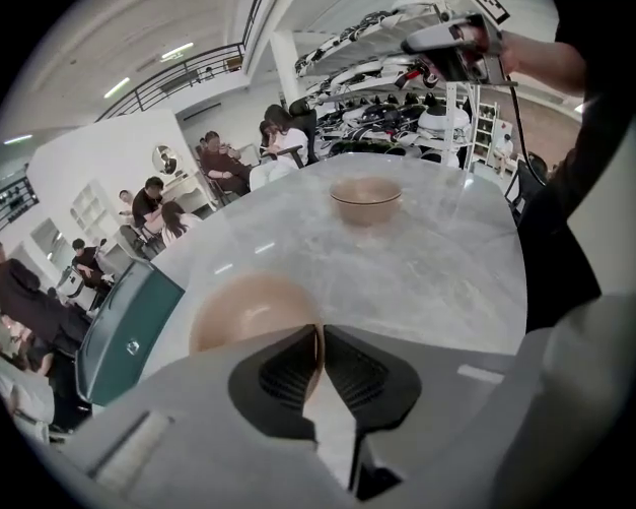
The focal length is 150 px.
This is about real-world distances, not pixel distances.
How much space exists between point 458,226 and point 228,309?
347 mm

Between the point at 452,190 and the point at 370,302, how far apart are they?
359 millimetres

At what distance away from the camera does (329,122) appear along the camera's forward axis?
1.59 meters

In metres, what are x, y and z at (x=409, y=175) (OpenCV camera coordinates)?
(0.258, -0.223, 0.364)

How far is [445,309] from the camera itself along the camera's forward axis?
0.13 meters

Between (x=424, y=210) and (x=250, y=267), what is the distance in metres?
0.32

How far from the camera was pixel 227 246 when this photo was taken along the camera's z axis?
0.942ft

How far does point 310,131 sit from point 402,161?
1.28 meters

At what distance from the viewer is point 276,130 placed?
4.103 feet

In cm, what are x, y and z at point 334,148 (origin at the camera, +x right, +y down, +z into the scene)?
(22.4, -145.5, 184.7)

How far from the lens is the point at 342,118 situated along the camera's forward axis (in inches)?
54.69

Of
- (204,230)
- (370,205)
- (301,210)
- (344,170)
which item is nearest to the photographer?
(370,205)

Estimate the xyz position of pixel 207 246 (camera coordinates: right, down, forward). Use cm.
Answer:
(-25.3, -1.7, 30.6)

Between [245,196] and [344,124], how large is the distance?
157.0 cm

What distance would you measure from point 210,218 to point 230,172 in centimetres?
164.0

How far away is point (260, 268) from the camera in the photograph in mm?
226

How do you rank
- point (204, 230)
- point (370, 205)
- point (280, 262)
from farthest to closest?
point (204, 230) > point (280, 262) > point (370, 205)

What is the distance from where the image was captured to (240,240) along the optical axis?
0.956 ft

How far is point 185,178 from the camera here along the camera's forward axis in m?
2.05

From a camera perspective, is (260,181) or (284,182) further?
(260,181)

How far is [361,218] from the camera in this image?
9.02 inches

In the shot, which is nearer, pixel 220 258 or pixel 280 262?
pixel 280 262

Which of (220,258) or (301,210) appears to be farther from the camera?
(301,210)
